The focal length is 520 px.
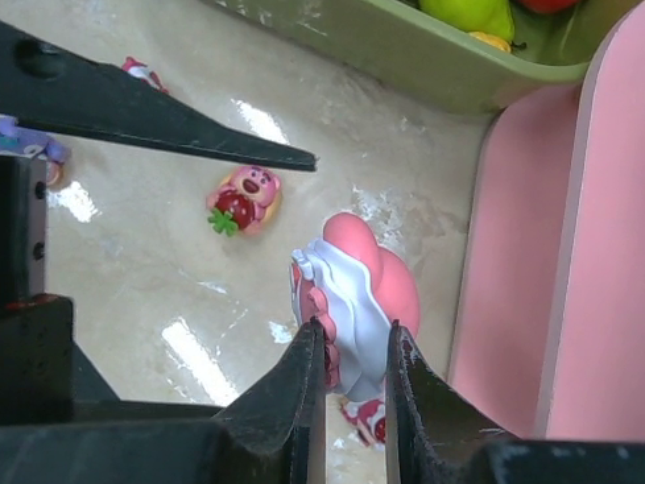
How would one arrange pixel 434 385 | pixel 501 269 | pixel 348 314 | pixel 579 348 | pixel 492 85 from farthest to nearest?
pixel 501 269 → pixel 492 85 → pixel 579 348 → pixel 348 314 → pixel 434 385

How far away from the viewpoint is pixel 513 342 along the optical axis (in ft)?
1.45

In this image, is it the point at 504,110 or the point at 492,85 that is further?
the point at 504,110

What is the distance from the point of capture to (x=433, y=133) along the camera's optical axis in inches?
18.57

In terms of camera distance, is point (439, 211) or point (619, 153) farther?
point (439, 211)

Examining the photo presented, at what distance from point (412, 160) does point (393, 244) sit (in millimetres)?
78

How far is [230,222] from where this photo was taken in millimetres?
403

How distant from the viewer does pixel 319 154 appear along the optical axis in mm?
464

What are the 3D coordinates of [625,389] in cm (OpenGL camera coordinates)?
(17.1, -8.3, -27.5)

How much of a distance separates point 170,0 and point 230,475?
0.49 meters

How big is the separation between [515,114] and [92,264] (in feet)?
1.26

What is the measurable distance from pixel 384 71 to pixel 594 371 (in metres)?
0.28

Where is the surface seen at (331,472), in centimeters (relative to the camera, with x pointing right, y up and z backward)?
(0.8, -20.7, -45.4)

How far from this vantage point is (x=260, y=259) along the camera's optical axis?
1.498 ft

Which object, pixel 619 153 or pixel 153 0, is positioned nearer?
pixel 619 153

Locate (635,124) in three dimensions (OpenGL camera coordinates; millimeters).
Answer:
(176, 67, -282)

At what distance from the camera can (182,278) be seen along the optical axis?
45.2cm

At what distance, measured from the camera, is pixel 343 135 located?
466 mm

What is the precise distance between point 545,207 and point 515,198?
30 millimetres

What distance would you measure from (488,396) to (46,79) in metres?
0.41

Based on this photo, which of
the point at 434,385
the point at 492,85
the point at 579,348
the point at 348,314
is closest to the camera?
the point at 434,385

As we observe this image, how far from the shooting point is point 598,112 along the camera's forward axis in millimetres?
280

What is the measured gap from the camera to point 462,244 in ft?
1.54
